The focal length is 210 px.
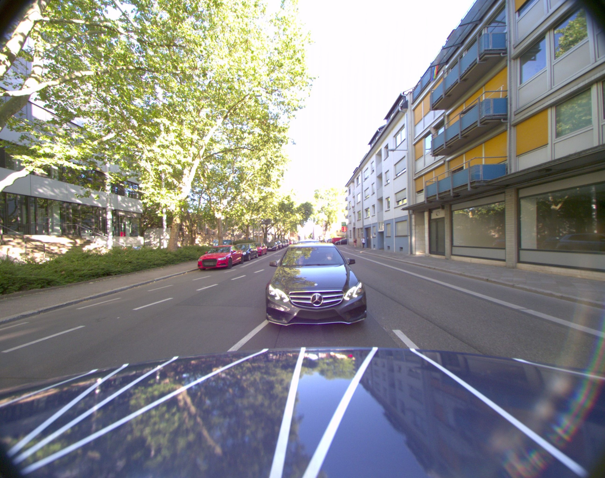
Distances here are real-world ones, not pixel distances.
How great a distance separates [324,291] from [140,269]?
1164 cm

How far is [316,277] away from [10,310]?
26.8 ft

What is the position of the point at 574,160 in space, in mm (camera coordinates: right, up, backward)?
(7768, 2317, -6101)

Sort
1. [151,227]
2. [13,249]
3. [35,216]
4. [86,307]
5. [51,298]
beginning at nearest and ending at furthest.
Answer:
1. [86,307]
2. [51,298]
3. [13,249]
4. [35,216]
5. [151,227]

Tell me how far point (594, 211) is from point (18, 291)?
88.7 ft

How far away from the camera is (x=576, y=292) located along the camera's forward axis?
19.2 feet

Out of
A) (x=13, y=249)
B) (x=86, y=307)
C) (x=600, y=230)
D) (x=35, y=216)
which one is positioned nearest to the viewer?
(x=86, y=307)

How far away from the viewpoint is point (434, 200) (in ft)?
39.5

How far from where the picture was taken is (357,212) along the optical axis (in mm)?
36206

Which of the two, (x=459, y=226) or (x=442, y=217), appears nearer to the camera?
(x=459, y=226)

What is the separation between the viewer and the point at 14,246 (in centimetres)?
1199

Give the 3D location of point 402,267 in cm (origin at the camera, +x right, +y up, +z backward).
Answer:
(589, -152, -1261)

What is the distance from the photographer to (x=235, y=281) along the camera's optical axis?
359 inches

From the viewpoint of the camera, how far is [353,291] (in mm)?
3681

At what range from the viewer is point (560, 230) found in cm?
1271

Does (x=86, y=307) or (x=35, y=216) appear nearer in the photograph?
(x=86, y=307)

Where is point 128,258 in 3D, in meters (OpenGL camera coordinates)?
(-9.44, -0.95, -11.42)

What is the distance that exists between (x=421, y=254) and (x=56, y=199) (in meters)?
30.9

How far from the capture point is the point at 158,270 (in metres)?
12.3

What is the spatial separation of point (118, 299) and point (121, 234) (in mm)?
24265

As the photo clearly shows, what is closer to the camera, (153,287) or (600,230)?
(153,287)

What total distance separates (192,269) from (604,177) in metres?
17.4

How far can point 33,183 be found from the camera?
16.8 meters
